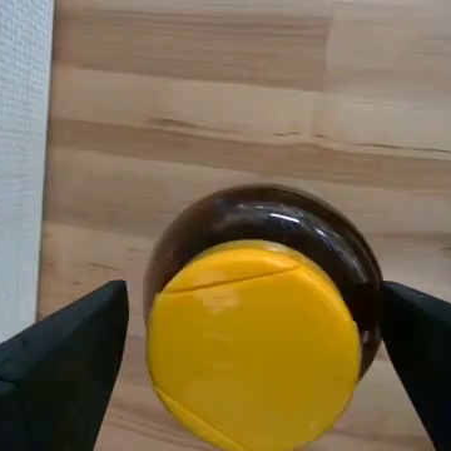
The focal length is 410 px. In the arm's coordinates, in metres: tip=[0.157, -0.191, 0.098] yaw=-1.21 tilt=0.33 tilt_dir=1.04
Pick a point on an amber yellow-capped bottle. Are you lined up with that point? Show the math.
Amber yellow-capped bottle: pixel (253, 318)
Spot straight below the gripper: (257, 295)
Offset right in the image: about 0.003 m
Offset up in the image: about 0.002 m
Image right, in the arm's axes = (cos(yaw), sin(yaw)) = (cos(-1.21), sin(-1.21)) = (0.353, -0.936)
Image up, in the arm's axes = (-sin(yaw), cos(yaw)) = (0.936, 0.353)
Move = offset right * image right + offset up * image up = 0.003 * (0.353, -0.936) + 0.002 * (0.936, 0.353) = (0.003, -0.002) m
Target = tip + move = (0.157, -0.191) + (0.003, -0.002) = (0.160, -0.193) m
Length of the move = sqrt(0.003^2 + (-0.002)^2) = 0.004 m
Lined up (within 0.02 m)? 0.004 < 0.02, so yes
